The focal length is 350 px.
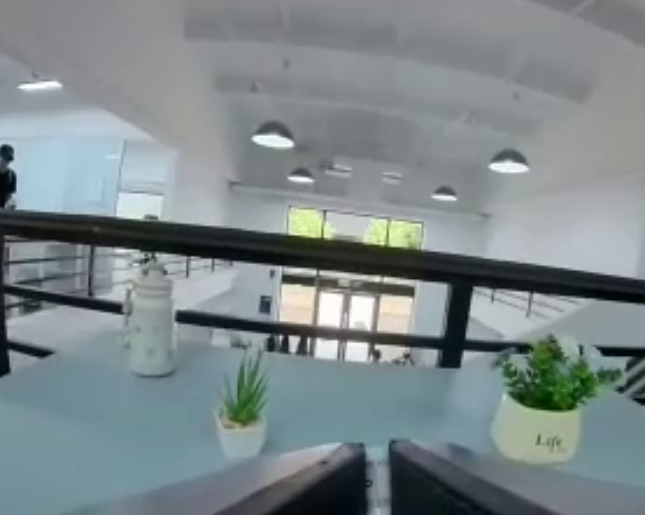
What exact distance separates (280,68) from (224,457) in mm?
5013

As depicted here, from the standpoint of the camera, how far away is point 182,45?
13.200 ft

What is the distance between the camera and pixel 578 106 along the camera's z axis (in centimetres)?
398.4

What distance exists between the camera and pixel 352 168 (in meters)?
5.91

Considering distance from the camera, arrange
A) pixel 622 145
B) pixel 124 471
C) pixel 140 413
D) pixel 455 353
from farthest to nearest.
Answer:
pixel 622 145, pixel 455 353, pixel 140 413, pixel 124 471

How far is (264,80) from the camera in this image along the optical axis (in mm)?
4773

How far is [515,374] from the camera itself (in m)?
0.43

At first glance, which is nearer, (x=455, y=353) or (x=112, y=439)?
(x=112, y=439)

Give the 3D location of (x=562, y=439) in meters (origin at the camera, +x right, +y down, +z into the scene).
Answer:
(0.312, 0.242, 0.366)

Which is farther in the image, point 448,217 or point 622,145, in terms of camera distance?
point 448,217

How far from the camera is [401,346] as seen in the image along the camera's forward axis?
0.87 meters

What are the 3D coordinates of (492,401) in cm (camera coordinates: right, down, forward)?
(31.3, 27.1, 57.7)

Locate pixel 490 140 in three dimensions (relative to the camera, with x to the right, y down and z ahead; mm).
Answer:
(2661, -1930, 5172)

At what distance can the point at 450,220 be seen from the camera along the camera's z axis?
6.07m

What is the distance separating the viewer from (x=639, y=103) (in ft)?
10.53

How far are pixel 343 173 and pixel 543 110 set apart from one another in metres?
3.32

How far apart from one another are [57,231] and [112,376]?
0.55 metres

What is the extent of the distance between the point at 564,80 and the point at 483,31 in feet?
4.41

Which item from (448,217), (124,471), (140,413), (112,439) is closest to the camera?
(124,471)

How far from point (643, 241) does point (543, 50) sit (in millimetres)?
2675

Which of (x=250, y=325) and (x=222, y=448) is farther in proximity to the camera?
(x=250, y=325)

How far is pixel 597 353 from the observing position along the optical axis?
350 mm

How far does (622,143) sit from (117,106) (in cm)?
605.1
